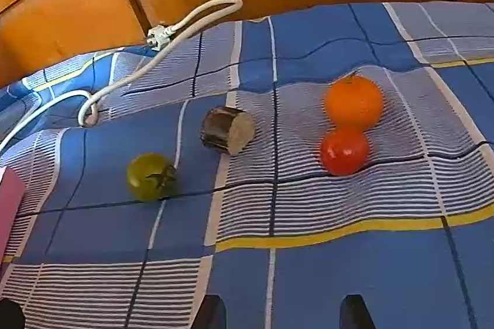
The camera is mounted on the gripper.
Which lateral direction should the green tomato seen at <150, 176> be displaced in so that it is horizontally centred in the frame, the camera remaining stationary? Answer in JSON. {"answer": "right"}
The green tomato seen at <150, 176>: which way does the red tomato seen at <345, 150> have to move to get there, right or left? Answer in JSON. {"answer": "left"}
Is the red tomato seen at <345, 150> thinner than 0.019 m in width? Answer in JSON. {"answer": false}
